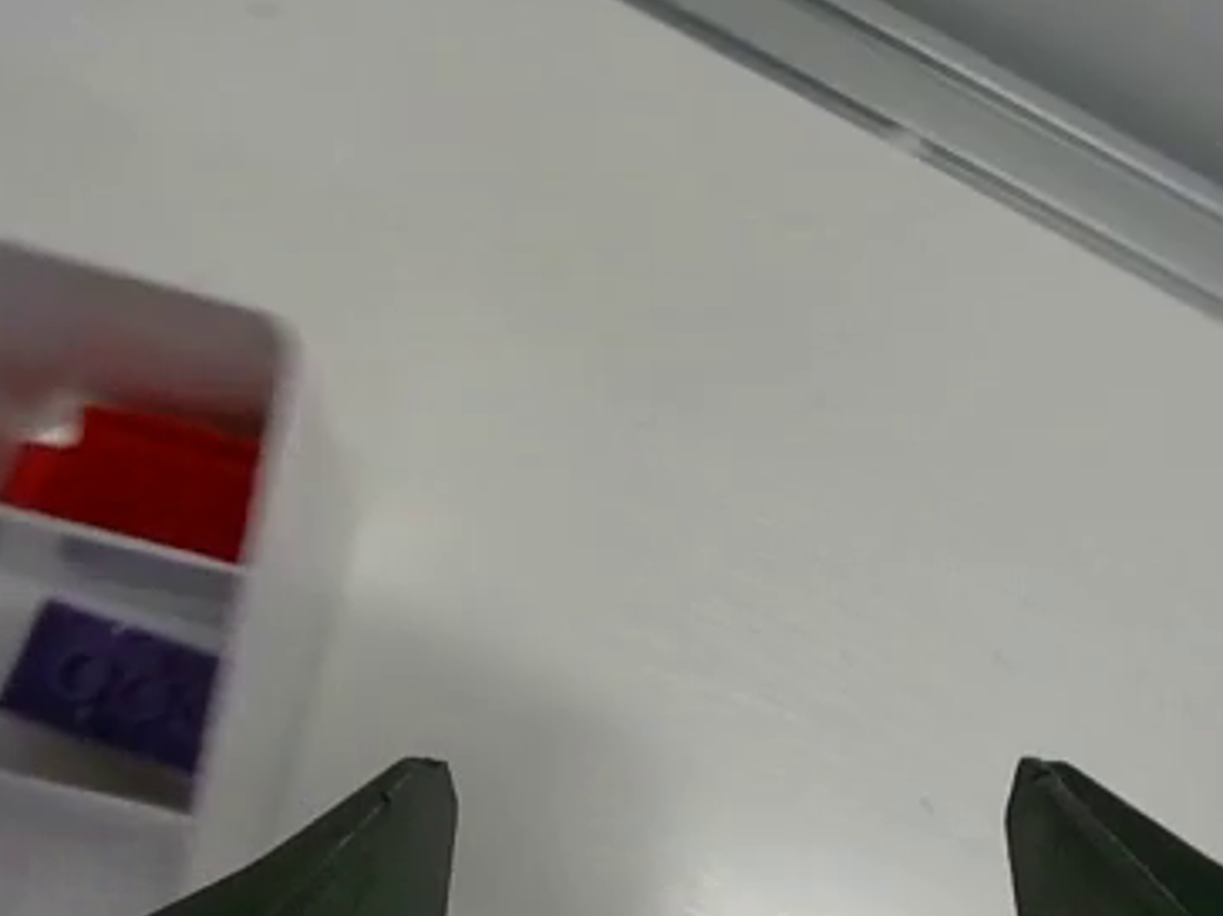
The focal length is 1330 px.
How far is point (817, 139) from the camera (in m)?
0.427
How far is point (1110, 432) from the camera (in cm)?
42.8
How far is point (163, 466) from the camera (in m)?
0.320
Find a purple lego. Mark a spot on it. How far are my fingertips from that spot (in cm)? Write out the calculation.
Where the fingertips would meet: pixel (730, 785), depth ≈ 14.9 cm
Purple lego: pixel (99, 678), depth ≈ 33.9 cm
Forward = object depth - fingertip depth = 33.9 - 14.9 = 19.0 cm
Right of the fingertips ≈ -16.6 cm
Down from the fingertips ≈ 0.1 cm
Total distance = sqrt(forward^2 + right^2 + down^2) = sqrt(19.0^2 + (-16.6)^2 + 0.1^2) = 25.2 cm
